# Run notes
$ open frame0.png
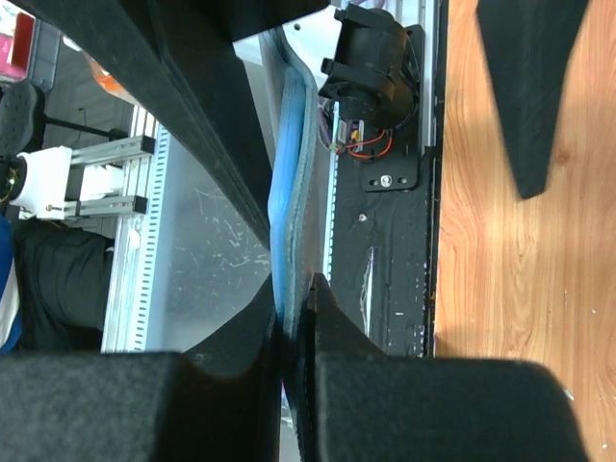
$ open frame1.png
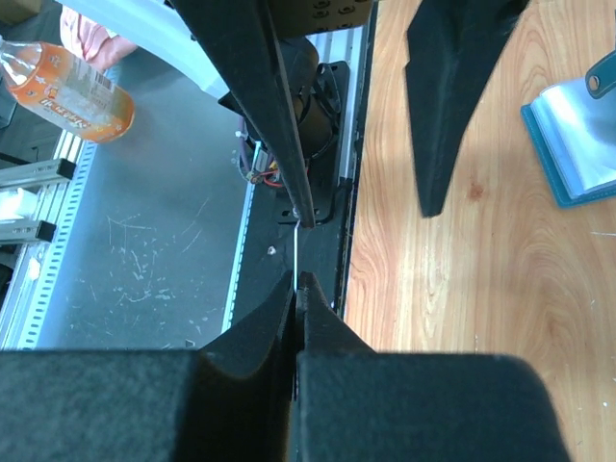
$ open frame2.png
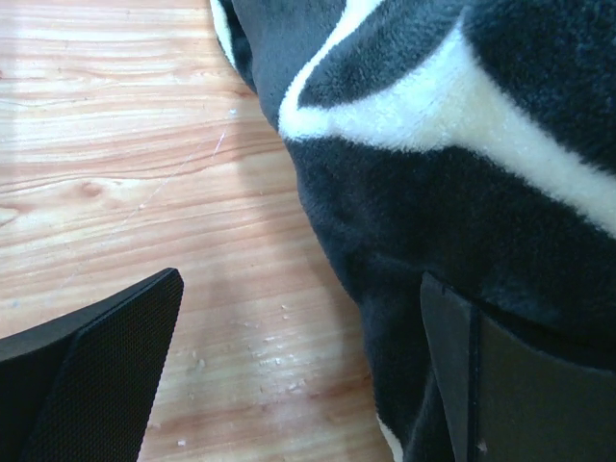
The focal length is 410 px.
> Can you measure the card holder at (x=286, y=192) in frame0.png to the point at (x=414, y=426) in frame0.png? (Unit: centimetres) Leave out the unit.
6.7
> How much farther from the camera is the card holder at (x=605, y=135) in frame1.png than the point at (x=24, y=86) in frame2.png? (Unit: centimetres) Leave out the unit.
9.2
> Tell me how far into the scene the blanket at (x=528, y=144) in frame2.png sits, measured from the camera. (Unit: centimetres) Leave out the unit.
7.4
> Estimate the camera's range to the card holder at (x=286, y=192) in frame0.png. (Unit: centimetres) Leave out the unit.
9.2
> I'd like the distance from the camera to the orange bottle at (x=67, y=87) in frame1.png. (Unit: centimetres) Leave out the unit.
56.6
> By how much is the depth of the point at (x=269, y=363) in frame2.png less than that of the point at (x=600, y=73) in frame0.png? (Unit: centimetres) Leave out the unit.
19.3
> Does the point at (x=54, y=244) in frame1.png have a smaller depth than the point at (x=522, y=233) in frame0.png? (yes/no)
No.
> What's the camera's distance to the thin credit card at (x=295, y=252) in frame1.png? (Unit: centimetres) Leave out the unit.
43.3
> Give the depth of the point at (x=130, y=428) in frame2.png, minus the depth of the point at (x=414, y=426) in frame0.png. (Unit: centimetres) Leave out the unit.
8.1
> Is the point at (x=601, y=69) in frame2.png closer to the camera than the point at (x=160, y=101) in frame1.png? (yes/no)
Yes.
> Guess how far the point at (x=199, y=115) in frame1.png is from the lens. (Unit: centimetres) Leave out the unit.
58.8
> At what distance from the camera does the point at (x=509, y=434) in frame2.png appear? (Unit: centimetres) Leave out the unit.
8.2
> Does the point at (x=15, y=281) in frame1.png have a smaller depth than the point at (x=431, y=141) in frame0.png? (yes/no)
No.
